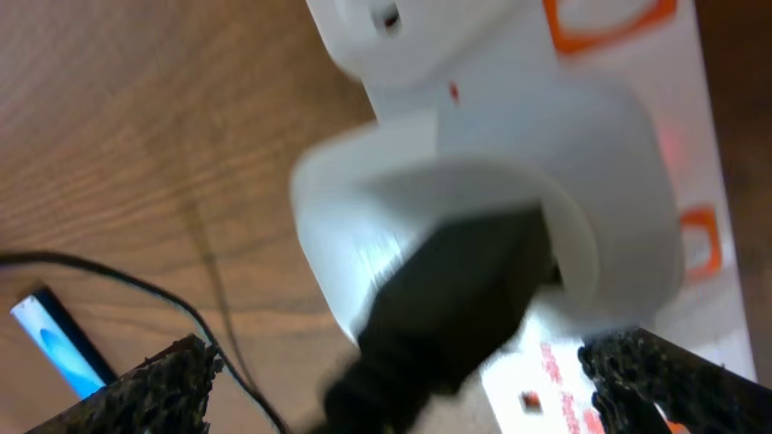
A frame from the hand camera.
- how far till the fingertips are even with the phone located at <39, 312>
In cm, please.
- around 16.3 centimeters
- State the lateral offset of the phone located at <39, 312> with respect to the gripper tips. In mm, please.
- left by 262 millimeters
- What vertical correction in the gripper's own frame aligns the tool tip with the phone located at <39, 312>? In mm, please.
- down by 118 millimeters
